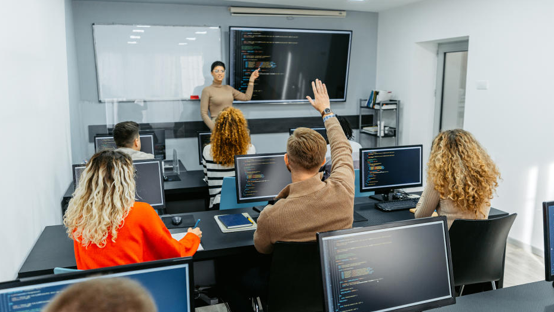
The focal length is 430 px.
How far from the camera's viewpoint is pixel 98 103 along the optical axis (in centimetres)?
539

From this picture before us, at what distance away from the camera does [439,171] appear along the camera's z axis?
7.57ft

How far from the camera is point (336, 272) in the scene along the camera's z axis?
4.36 ft

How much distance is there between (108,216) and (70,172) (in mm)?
2958

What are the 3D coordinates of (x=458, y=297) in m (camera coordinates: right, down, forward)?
(0.71, 0.55, 1.69)

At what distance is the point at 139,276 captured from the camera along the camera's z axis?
113 cm

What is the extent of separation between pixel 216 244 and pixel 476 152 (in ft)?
4.74

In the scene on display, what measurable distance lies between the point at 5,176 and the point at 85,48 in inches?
143

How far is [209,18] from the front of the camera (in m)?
5.59

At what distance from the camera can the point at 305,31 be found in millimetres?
5945

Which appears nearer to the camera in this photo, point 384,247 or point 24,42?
point 384,247

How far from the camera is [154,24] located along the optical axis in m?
5.41

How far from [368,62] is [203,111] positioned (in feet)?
8.59

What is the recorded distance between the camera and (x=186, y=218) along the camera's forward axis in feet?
8.80

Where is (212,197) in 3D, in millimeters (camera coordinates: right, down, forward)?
(-531, 343, 3570)

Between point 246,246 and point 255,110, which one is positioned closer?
point 246,246

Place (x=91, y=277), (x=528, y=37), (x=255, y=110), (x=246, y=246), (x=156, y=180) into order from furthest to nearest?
(x=255, y=110), (x=528, y=37), (x=156, y=180), (x=246, y=246), (x=91, y=277)

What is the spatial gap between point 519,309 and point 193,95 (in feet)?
15.7

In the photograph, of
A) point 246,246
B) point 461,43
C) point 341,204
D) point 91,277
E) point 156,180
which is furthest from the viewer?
point 461,43

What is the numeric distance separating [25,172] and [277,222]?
1.57 m

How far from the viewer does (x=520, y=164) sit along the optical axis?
4056 mm

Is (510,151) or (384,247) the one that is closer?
(384,247)

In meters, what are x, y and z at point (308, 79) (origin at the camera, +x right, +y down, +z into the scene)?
(0.45, -1.09, 6.15)
